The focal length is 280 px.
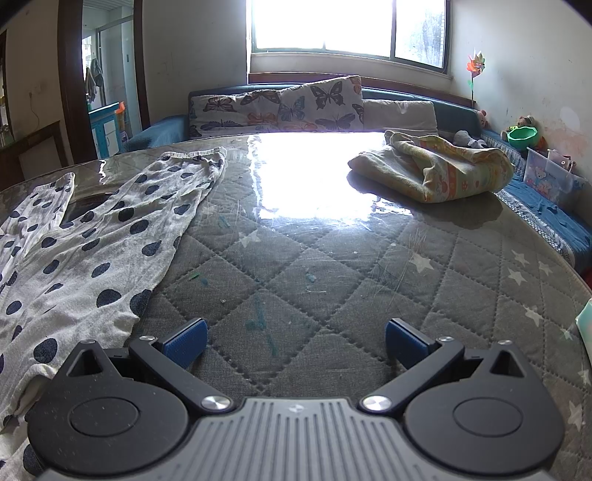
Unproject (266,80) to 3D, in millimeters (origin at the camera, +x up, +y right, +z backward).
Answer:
(1327, -221, -1760)

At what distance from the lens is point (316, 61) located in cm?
203.1

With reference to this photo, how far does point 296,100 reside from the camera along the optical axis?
156.0cm

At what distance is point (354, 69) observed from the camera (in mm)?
2081

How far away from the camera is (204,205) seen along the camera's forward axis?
28.0 centimetres

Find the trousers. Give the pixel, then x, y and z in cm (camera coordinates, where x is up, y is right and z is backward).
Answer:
(85, 255), at (0.2, -19.7, -20.4)

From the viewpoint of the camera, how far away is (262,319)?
165 mm

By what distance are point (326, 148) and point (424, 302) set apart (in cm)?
35.2

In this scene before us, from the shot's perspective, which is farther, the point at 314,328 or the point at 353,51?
the point at 353,51

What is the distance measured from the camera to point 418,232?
245mm

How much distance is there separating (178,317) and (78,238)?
176 mm

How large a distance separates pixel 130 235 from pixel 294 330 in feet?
0.608

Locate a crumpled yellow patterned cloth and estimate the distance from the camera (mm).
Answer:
(437, 166), 290 mm

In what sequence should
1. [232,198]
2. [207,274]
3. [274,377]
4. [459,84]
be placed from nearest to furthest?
[274,377]
[207,274]
[232,198]
[459,84]

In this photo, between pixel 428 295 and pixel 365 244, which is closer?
pixel 428 295

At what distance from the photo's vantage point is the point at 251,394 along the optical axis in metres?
0.124

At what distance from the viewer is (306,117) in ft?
5.268

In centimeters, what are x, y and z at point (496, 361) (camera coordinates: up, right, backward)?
(-3.2, 6.2, -6.4)

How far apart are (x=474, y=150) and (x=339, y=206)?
0.244m
